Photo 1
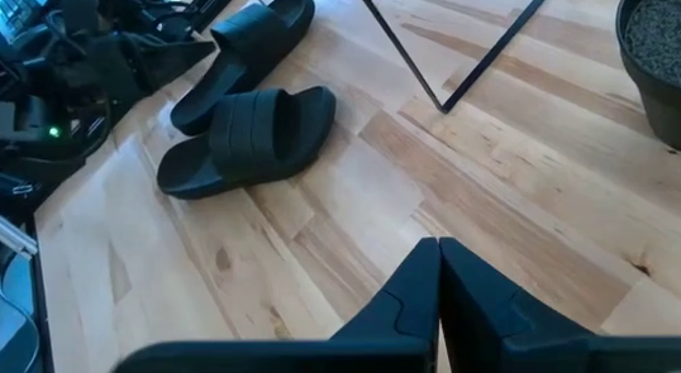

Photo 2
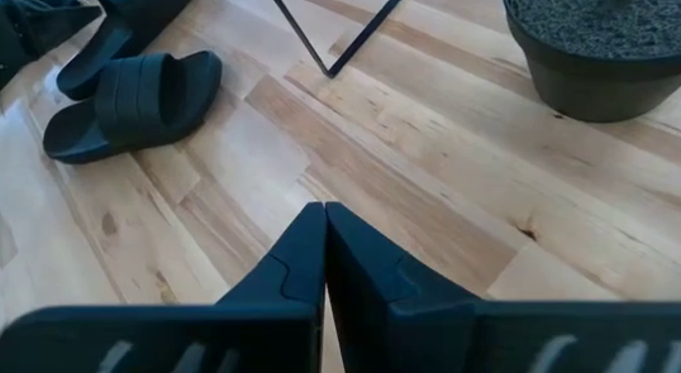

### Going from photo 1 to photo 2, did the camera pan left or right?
Right.

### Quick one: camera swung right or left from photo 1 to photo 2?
Right.

